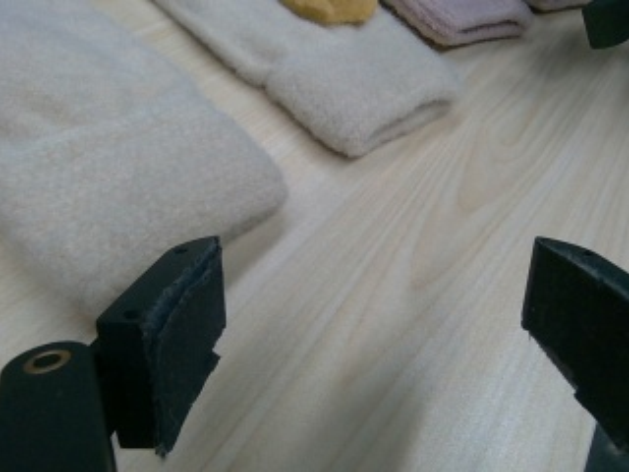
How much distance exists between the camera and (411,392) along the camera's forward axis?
12.2 centimetres

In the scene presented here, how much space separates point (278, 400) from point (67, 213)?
7.3 cm

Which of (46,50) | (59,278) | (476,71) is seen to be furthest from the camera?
(476,71)

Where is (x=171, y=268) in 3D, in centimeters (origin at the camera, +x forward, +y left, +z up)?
(8.0, 2.6, -0.6)

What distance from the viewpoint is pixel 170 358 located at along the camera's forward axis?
0.228 feet

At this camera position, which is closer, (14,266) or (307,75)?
(14,266)

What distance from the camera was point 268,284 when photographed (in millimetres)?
134

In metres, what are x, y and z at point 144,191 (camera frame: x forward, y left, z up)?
(0.122, 0.047, 0.012)

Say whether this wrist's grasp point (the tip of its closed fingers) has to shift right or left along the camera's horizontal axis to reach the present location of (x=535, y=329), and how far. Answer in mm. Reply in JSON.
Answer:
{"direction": "right", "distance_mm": 33}

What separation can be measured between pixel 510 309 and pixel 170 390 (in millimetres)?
115

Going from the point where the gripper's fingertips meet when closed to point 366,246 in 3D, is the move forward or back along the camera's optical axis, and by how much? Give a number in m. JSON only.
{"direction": "forward", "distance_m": 0.034}

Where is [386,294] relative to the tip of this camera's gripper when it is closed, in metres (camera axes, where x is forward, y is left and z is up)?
(0.025, -0.007, -0.011)

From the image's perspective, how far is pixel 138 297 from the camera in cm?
7.0

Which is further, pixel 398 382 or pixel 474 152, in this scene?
pixel 474 152

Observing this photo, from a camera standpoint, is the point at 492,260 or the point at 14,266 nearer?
the point at 14,266

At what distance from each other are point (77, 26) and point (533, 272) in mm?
183

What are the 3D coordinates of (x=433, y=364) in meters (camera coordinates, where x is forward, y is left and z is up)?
(0.127, -0.036, -0.039)

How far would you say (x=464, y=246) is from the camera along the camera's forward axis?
153mm

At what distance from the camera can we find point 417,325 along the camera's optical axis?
13.3 cm

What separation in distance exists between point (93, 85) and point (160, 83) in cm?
2.3

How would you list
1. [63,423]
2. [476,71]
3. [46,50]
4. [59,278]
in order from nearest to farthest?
[63,423]
[59,278]
[46,50]
[476,71]

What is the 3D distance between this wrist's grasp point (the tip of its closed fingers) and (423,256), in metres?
0.042

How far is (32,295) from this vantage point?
121 mm

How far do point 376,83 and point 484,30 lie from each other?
97 mm

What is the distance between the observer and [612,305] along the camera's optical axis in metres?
0.069

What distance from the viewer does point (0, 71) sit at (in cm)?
13.0

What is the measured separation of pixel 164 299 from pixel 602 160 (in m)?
0.211
